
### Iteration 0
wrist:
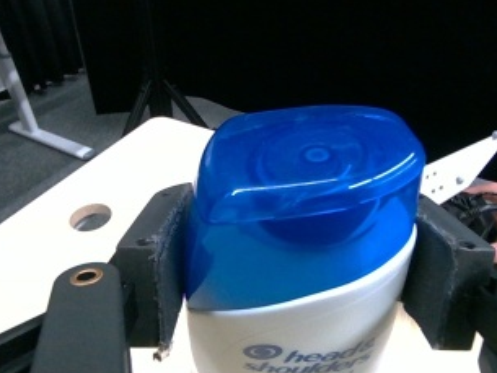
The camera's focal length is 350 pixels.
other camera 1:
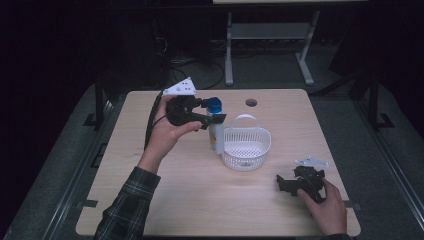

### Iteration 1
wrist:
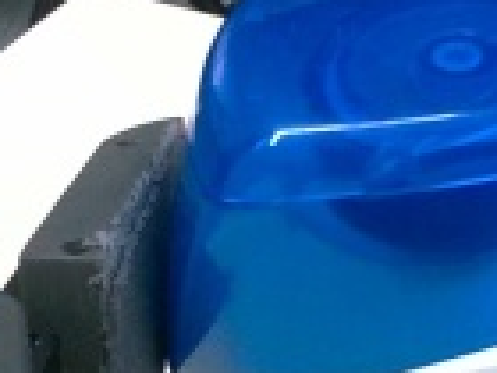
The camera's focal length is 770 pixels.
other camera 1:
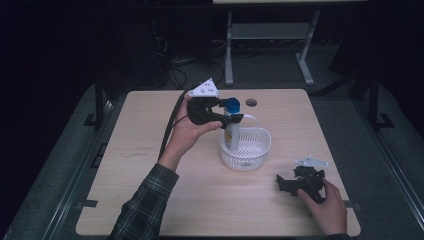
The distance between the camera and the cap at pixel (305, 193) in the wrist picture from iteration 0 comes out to 2.6 inches.
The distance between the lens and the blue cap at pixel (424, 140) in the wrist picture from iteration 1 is 2.5 inches.
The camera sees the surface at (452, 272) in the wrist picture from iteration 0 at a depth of 2.8 inches.
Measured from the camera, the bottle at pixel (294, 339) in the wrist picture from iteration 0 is 3.0 inches away.
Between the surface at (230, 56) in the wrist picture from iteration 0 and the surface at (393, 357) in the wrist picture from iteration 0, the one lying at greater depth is the surface at (230, 56) in the wrist picture from iteration 0.
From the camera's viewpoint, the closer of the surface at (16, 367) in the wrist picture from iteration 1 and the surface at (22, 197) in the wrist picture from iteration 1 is the surface at (16, 367) in the wrist picture from iteration 1.
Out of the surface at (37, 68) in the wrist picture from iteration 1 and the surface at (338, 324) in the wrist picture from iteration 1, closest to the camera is the surface at (338, 324) in the wrist picture from iteration 1.
